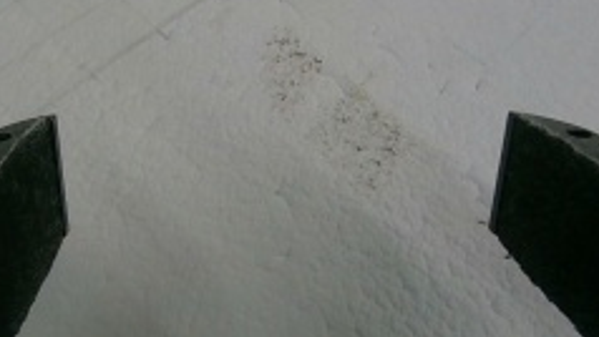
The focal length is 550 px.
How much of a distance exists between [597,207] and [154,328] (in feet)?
0.281

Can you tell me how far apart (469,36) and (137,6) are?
0.099 meters

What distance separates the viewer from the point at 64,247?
0.123 meters

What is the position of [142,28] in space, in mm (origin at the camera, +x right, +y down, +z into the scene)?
(-47, -41, 155)

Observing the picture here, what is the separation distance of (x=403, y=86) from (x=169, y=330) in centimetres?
8.8

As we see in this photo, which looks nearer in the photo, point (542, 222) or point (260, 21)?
point (542, 222)

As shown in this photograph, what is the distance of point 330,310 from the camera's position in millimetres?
124

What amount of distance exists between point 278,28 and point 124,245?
0.077 m

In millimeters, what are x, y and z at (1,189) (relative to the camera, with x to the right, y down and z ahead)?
(-42, 3, 73)

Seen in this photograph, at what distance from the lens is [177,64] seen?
0.151 metres

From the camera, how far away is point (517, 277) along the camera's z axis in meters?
0.133

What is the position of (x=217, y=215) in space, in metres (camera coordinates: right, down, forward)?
(-0.020, 0.011, 0.132)

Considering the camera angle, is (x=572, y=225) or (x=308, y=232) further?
(x=308, y=232)

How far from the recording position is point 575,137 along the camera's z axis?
9.0 centimetres

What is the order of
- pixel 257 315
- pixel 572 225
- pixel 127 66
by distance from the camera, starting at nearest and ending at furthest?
pixel 572 225
pixel 257 315
pixel 127 66

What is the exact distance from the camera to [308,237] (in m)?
0.131

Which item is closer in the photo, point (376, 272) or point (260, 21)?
point (376, 272)

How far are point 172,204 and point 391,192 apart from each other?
54 mm

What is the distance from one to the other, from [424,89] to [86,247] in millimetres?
98

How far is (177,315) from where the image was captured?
0.393 ft

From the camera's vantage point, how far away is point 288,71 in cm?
15.3

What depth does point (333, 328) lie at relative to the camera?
0.403ft

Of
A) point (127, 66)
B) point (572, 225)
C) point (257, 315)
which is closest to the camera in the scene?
point (572, 225)
